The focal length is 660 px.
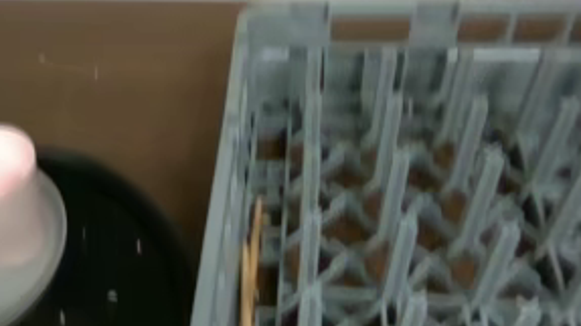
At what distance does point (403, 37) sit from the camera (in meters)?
0.586

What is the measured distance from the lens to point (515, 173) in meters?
0.543

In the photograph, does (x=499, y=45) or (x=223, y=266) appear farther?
(x=499, y=45)

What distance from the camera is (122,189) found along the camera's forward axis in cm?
49.8

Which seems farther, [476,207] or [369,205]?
[369,205]

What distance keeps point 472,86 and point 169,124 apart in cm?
25.4

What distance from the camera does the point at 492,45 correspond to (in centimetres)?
57.2

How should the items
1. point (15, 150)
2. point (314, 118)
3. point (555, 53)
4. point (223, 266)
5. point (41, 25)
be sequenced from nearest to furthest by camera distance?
point (223, 266)
point (15, 150)
point (314, 118)
point (555, 53)
point (41, 25)

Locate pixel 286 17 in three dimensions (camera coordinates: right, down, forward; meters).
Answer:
(-0.006, -0.119, 0.552)

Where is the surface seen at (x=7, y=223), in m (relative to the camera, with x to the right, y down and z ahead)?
(-0.191, 0.042, 0.418)

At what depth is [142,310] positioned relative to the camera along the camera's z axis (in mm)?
442

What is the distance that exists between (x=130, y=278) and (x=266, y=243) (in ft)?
0.330

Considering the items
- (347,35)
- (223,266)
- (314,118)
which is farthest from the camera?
(347,35)

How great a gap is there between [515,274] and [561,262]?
0.115ft

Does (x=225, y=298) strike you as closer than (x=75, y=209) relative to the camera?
Yes

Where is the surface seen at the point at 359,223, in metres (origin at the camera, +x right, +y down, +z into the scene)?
(0.047, 0.045, 0.505)

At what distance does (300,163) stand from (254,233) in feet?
0.294

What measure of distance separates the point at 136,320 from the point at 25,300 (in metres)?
0.082

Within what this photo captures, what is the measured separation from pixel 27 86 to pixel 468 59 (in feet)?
1.324

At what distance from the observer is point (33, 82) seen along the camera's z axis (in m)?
0.630

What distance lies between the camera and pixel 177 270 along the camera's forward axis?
0.454 metres

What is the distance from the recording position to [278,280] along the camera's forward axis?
0.457 meters

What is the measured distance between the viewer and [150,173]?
544 millimetres
